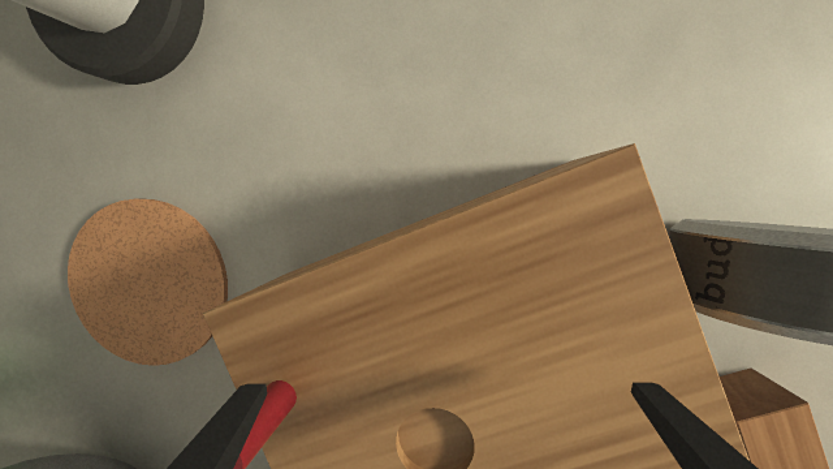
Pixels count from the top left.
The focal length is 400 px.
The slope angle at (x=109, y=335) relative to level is 0°.
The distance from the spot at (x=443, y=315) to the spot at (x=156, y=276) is 7.2 in.
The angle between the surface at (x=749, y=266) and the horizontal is 50°.
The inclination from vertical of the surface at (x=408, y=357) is 90°.
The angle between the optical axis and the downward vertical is 9°.
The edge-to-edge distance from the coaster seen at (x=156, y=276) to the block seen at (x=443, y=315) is 1.4 in.
